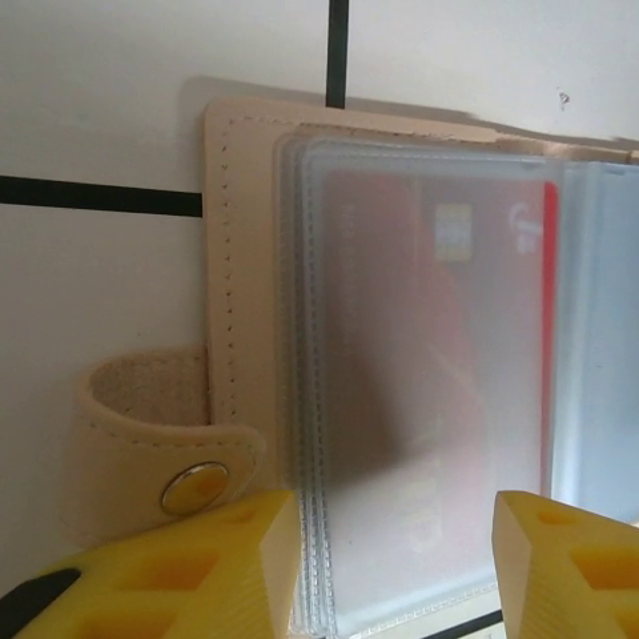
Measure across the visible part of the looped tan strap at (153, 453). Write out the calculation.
True size: about 2.7 cm
Endpoints: (122, 357), (174, 518)
Size in the image = sqrt((174 - 122)^2 + (518 - 357)^2) = 169 px
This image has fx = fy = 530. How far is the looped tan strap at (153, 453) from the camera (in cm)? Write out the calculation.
Distance from the camera = focal length * true size / size in the image = 530 * 2.7 / 169 = 8.5 cm
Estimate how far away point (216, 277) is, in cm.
8.9
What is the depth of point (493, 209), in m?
0.109
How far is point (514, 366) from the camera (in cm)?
11.7
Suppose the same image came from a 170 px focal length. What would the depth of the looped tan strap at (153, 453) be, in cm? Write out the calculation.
Distance from the camera = focal length * true size / size in the image = 170 * 2.7 / 169 = 2.7 cm
